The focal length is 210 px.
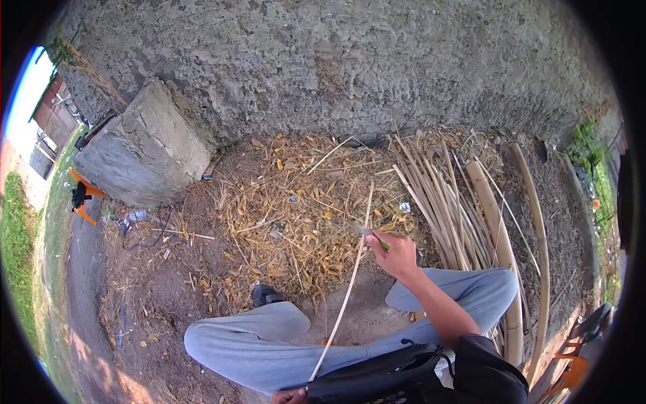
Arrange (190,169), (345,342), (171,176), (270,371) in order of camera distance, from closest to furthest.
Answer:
(270,371)
(345,342)
(171,176)
(190,169)

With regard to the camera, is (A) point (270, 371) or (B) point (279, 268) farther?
(B) point (279, 268)

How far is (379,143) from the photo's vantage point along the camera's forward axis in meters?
1.077

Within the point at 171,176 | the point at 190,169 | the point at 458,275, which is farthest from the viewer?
the point at 190,169

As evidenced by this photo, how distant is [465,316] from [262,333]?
1.624 feet

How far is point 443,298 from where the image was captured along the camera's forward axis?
337 millimetres

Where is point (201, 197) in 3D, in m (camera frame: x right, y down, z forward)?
(-0.545, -0.024, 0.886)

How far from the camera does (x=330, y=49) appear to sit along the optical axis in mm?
592

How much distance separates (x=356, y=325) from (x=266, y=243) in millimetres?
498

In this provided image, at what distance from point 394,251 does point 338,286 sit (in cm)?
44.6

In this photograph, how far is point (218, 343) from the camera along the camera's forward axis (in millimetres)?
335

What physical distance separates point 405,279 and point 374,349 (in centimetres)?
18.6

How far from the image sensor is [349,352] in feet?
1.242

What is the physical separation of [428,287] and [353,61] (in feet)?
2.498

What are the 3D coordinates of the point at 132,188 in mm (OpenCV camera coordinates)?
(-966, -72, 771)

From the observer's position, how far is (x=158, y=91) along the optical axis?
551 millimetres

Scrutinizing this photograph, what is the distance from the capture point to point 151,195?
84.4cm

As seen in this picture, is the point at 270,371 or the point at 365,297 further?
the point at 365,297

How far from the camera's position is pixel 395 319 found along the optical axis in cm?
67.3

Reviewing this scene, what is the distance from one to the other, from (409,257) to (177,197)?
1054 millimetres

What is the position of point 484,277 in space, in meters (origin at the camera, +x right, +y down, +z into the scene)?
(0.451, 0.201, 0.393)

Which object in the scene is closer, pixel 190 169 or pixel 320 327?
pixel 320 327

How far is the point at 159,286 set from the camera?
2.615 feet
